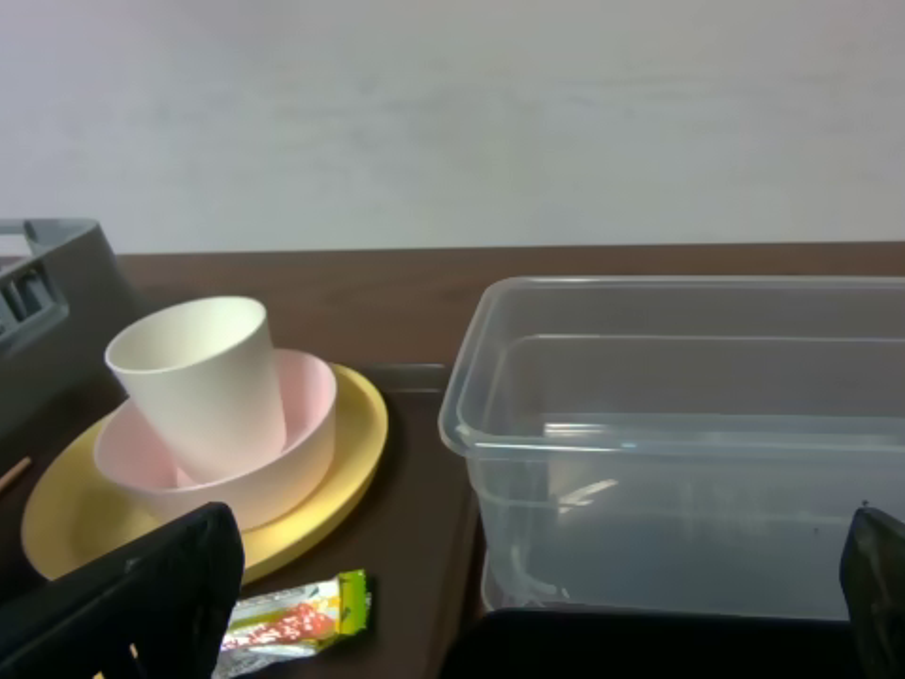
If the goal is to move the gripper away from the yellow plate at (83, 519), is the correct sideways direction left or right?
[A] right
[B] left
=> A
left or right: which way must the white cup at (193, 395) be moved to line up with the gripper?
[A] left
[B] right
=> B
If you start at the yellow plate at (83, 519) and move toward the white cup at (193, 395) in the picture, do you go down or up?
[A] down
[B] up
=> B
